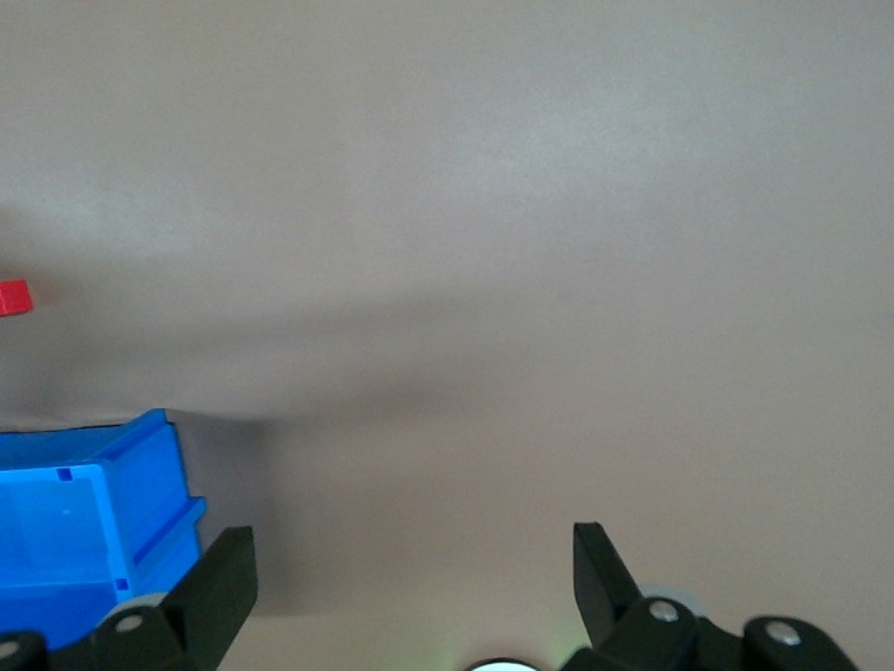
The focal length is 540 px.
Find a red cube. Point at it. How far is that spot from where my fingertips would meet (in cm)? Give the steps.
Where the fingertips would meet: pixel (414, 534), depth ≈ 16.4 cm
Red cube: pixel (16, 295), depth ≈ 59.5 cm
Forward = object depth − fingertip depth = 59.5 − 16.4 = 43.1 cm
Right of the fingertips ≈ -47.2 cm
Down from the fingertips ≈ -10.7 cm
Distance = √(forward² + right² + down²) = √(43.1² + (-47.2)² + (-10.7)²) = 64.8 cm
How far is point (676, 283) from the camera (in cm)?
56.6
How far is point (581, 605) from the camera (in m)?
0.140
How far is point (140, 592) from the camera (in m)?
0.527
